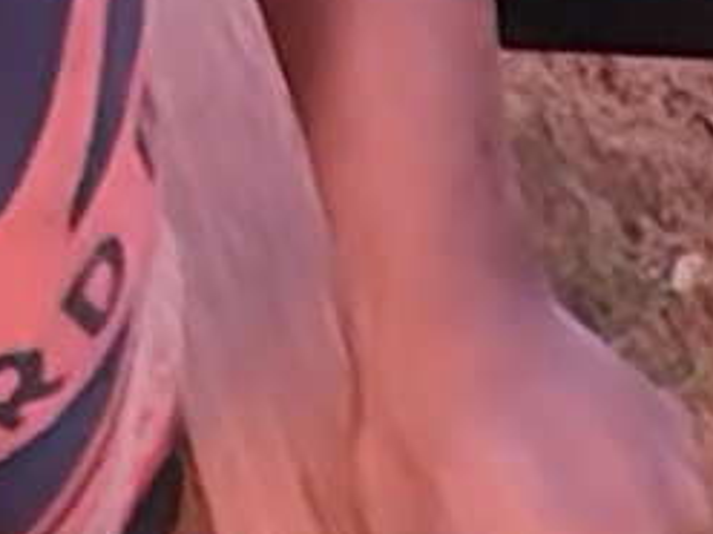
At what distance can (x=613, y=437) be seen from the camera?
507 millimetres

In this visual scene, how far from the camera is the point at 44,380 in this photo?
0.445m

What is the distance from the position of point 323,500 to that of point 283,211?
0.328ft

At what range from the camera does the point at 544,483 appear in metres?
0.488

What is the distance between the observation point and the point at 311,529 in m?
0.535

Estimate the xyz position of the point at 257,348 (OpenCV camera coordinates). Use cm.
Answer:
(-2.7, 2.3, 56.8)

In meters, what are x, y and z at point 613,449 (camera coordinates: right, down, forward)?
(0.064, 0.046, 0.503)

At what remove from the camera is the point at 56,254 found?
0.418m

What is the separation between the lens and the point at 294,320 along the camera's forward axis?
1.884ft

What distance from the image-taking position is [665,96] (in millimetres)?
1581

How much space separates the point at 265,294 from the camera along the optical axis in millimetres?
578

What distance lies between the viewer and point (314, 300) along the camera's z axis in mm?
579

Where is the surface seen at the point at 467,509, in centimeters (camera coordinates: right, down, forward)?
(2.7, 5.9, 48.9)

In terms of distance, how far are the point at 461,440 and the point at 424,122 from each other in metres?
0.080

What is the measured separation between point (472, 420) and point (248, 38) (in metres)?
0.190

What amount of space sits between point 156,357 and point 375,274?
2.32 inches
